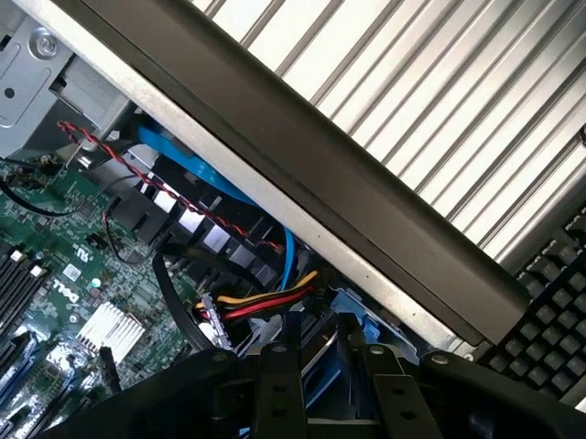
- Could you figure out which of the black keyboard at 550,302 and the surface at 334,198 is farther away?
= black keyboard at 550,302
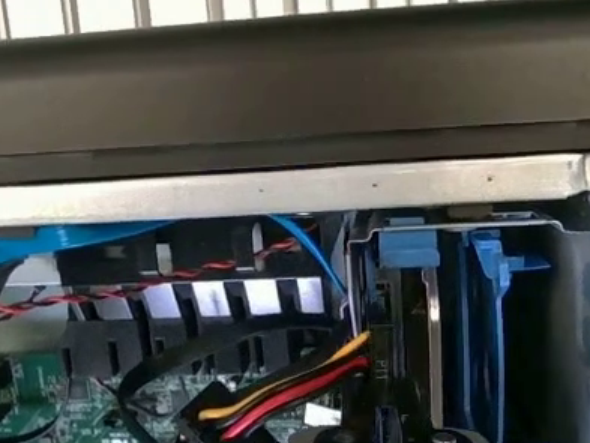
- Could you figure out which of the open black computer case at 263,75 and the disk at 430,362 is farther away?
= disk
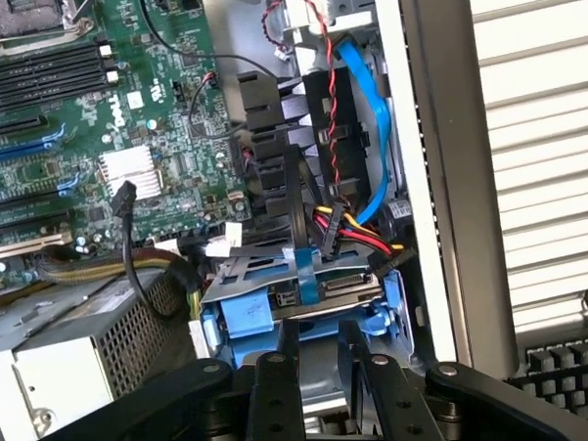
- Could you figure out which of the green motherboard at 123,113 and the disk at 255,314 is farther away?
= green motherboard
